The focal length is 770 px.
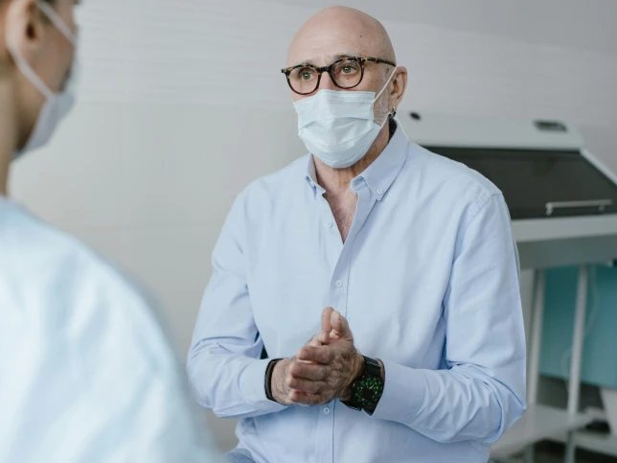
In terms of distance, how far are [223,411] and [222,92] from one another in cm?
100

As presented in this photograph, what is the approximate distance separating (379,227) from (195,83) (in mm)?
831

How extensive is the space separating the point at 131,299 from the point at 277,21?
1.95 meters

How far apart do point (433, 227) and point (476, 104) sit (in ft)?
5.32

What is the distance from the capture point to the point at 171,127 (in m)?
2.11

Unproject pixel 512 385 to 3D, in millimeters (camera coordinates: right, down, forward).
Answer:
(394, 299, 1508)

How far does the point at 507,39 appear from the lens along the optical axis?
3197mm

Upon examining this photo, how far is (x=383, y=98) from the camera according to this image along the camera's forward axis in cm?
170

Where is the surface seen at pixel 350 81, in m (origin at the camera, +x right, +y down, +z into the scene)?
(0.09, -0.32, 1.67)

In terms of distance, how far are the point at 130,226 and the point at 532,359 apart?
206cm

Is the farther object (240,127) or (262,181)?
(240,127)

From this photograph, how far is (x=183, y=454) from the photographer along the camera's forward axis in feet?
1.62

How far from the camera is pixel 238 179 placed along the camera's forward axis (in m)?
2.27

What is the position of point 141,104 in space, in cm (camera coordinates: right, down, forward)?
(-44, -34, 205)

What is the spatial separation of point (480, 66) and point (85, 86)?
1701 mm

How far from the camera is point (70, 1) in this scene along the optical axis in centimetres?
63

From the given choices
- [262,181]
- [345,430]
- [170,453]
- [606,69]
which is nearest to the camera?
[170,453]

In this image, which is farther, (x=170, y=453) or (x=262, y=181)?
(x=262, y=181)

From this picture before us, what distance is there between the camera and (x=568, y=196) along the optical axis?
2670 mm

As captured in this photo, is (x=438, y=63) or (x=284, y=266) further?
(x=438, y=63)

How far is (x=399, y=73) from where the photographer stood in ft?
5.72

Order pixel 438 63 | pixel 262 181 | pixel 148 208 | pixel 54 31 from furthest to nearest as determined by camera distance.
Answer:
pixel 438 63
pixel 148 208
pixel 262 181
pixel 54 31

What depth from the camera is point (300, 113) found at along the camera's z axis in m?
1.72
